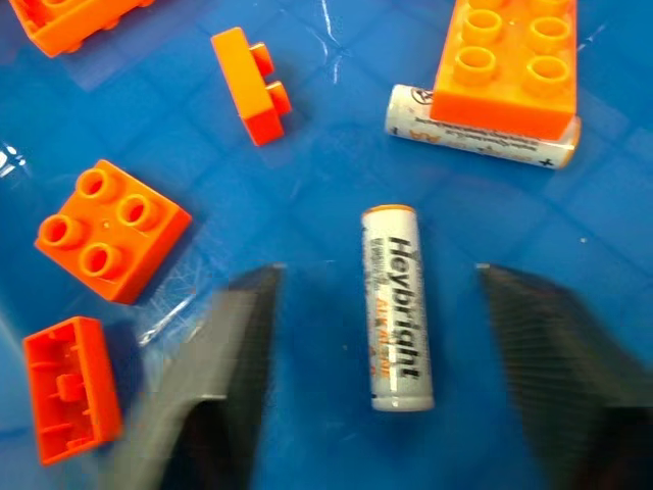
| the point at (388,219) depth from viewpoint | 10 cm |
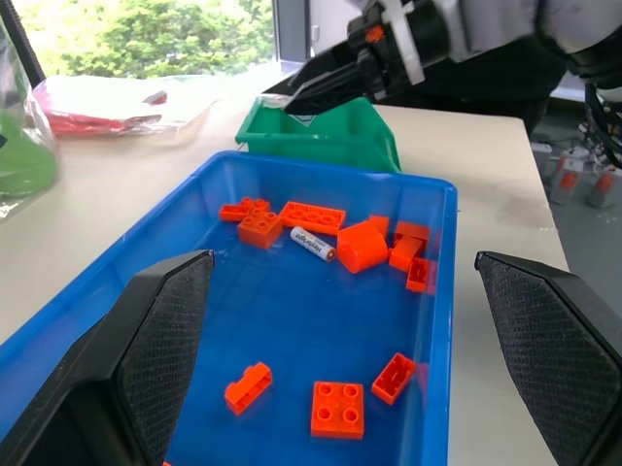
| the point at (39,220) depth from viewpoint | 41 cm |
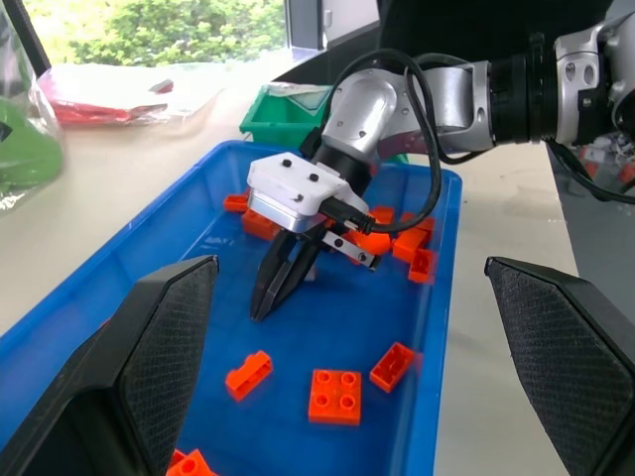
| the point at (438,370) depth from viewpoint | 19 cm |
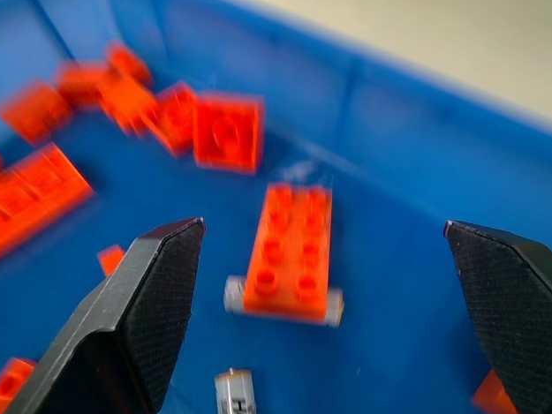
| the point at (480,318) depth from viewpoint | 8 cm |
